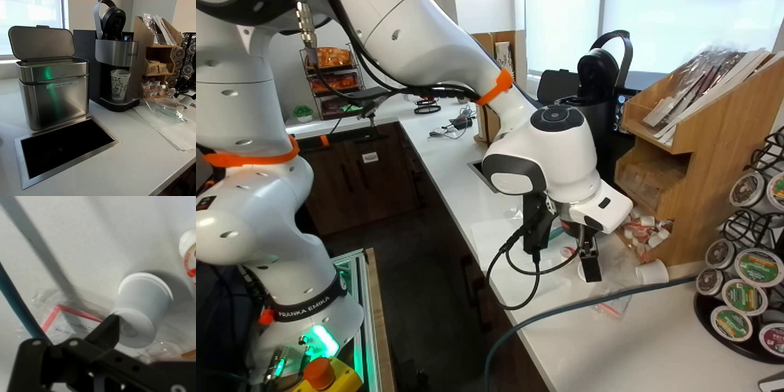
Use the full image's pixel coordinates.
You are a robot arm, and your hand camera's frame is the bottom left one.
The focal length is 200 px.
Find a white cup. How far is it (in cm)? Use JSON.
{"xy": [143, 297], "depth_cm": 15.6}
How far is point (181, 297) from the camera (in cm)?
20.6
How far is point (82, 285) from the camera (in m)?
0.172
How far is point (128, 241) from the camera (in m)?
0.160
